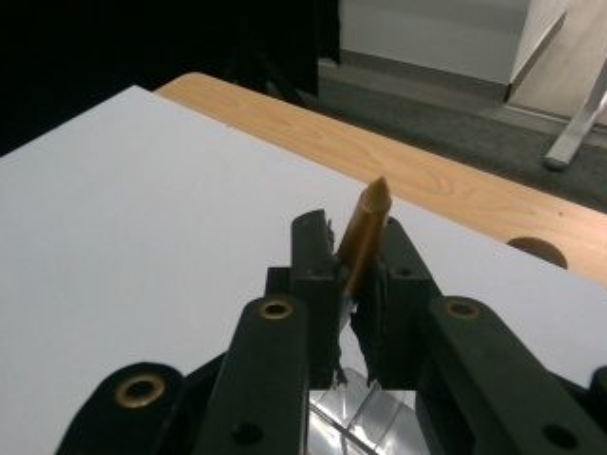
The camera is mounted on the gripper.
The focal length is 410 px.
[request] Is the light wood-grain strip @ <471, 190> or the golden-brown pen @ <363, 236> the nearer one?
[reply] The golden-brown pen, it seems.
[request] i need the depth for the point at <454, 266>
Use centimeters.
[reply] It's 31.4 cm away.
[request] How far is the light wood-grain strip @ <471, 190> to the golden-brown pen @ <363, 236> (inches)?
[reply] They're about 13.7 in apart.
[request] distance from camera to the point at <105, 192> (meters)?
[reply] Roughly 0.422 m from the viewpoint.
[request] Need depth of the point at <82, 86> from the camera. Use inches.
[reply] Approximately 36.1 in.
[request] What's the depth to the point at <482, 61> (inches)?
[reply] 58.9 in or so.
